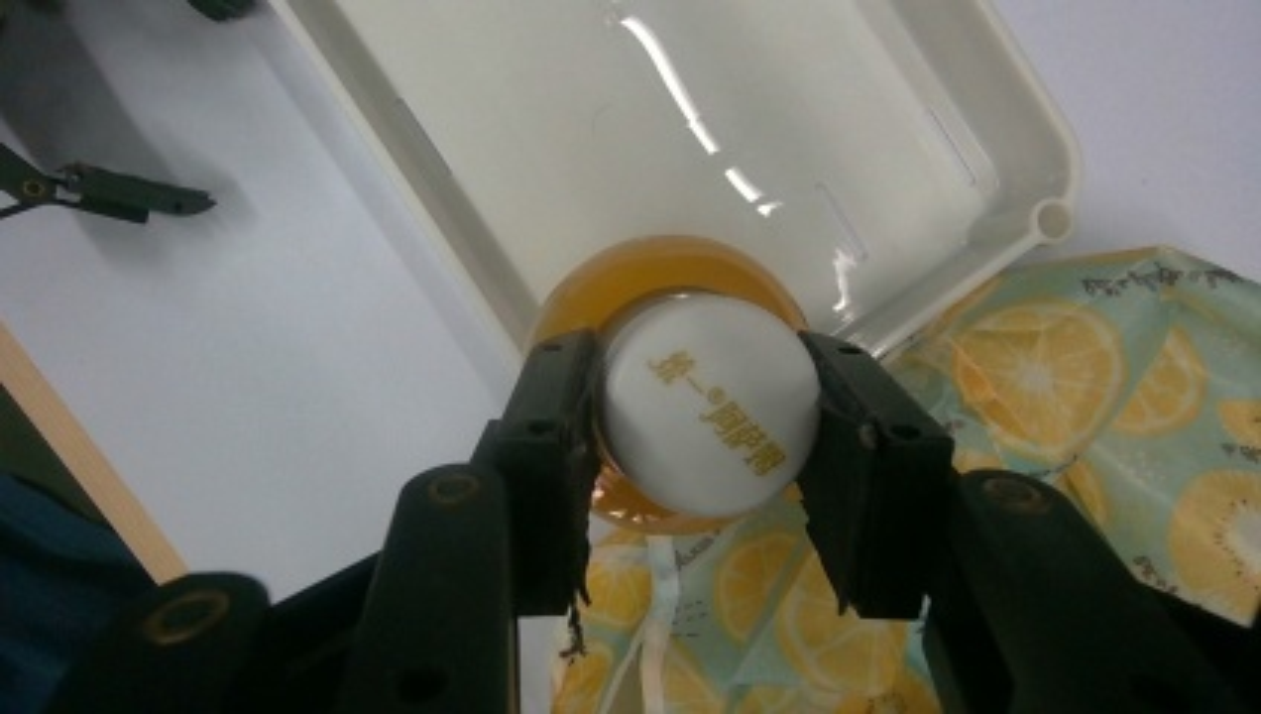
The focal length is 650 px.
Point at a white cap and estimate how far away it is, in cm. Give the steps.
Pixel: (712, 403)
Edge pixels: (710, 293), (710, 516)
Size in pixels = 516 - 293 = 223 px
Actual size ≈ 3.2 cm
Depth = focal length · actual size / size in pixels = 650 · 3.2 / 223 = 9.3 cm
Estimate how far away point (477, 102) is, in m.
0.245
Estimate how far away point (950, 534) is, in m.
0.073
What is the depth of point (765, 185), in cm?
25.3
